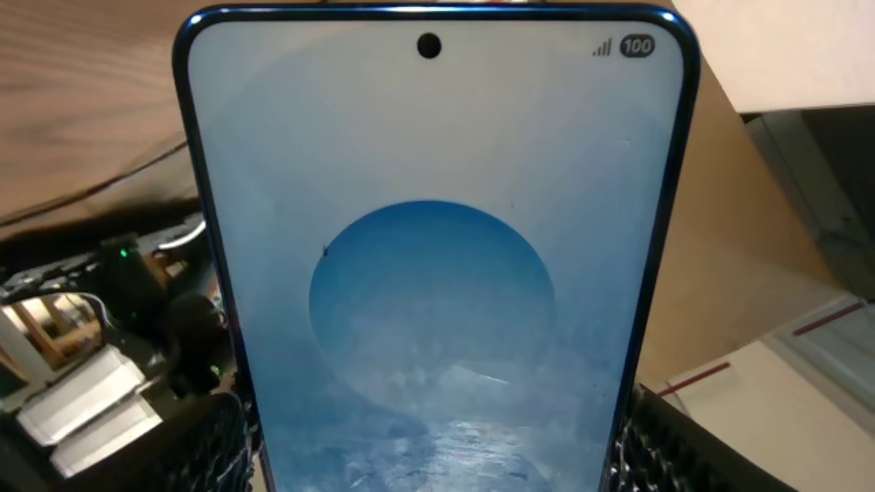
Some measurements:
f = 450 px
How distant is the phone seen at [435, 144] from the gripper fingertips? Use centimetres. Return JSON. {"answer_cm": 6}
